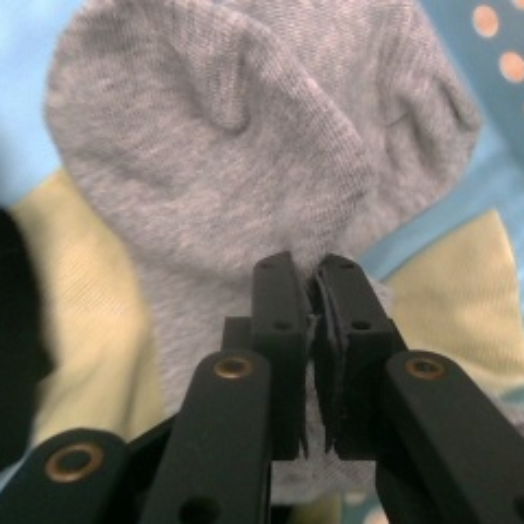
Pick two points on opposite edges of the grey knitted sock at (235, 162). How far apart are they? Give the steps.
Actual size ≈ 8.6 cm
Opposite edges: (104, 218), (450, 72)
Size in the image = √((450 - 104)² + (218 - 72)²) = 376 px
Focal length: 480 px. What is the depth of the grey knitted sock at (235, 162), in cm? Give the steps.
Depth = focal length × actual size / size in the image = 480 × 8.6 / 376 = 11.0 cm
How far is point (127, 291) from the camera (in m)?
0.139
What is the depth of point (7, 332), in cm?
12.7
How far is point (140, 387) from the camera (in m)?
0.138
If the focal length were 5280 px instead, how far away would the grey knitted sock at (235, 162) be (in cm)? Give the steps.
Depth = focal length × actual size / size in the image = 5280 × 8.6 / 376 = 120.8 cm
